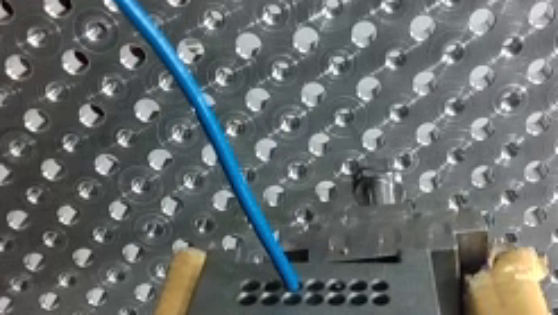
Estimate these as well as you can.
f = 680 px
### Report the depth value at the spot at pixel (168,91). In cm, please. Reply in plain English.
Approximately 24.8 centimetres.

### Say the depth of the spot at pixel (377,82). In cm, please. Reply in plain English.
24.0 centimetres.

### camera to the spot at pixel (62,295) distance pls
In cm, please. Reply in plain English.
It's roughly 29.3 centimetres from the lens.

### Give me the range from the camera to the spot at pixel (139,191). In cm, please. Reply in plain English.
Depth: 26.7 centimetres.

### Along the viewing direction, how far away is the spot at pixel (334,155)? In cm, please. Reply in plain English.
25.4 centimetres, roughly.

### Looking at this photo, what's the depth of the spot at pixel (19,78)? In cm, please. Reply in plain English.
Its depth is about 25.0 centimetres.

### For this image, determine the depth of the spot at pixel (203,207). In cm, please. Reply in plain English.
Around 26.9 centimetres.

